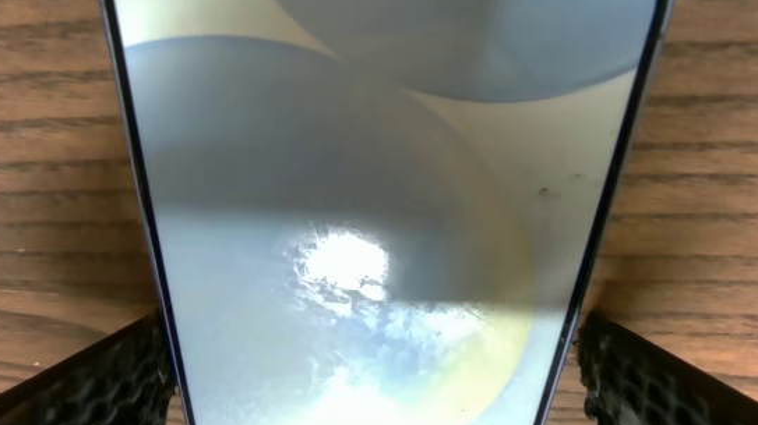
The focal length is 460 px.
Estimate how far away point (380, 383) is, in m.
0.090
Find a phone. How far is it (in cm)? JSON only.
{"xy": [384, 80], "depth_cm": 6.5}
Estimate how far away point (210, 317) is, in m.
0.084
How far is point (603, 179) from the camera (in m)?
0.070
